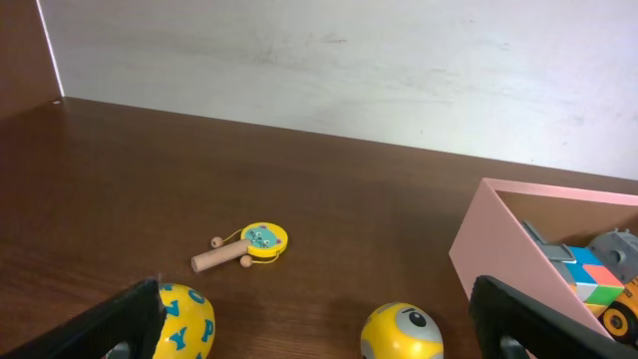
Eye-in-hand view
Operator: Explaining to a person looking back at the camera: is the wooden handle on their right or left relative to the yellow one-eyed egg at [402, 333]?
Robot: right
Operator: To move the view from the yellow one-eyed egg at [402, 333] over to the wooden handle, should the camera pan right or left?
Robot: left
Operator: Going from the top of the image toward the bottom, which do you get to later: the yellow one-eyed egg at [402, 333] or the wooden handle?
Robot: the yellow one-eyed egg
